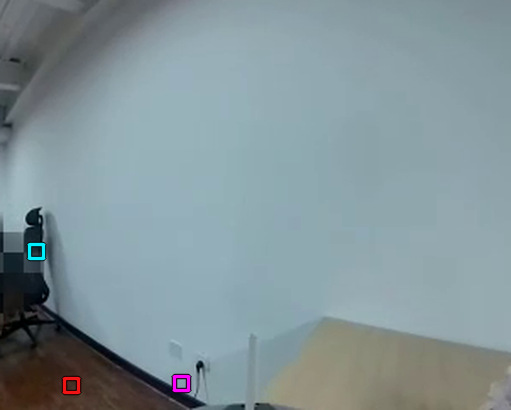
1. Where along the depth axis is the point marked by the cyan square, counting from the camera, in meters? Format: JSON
{"value_m": 1.98}
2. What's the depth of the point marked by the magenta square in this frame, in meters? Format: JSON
{"value_m": 1.14}
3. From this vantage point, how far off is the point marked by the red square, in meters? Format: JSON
{"value_m": 1.19}
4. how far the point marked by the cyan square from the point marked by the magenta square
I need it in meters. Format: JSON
{"value_m": 1.99}
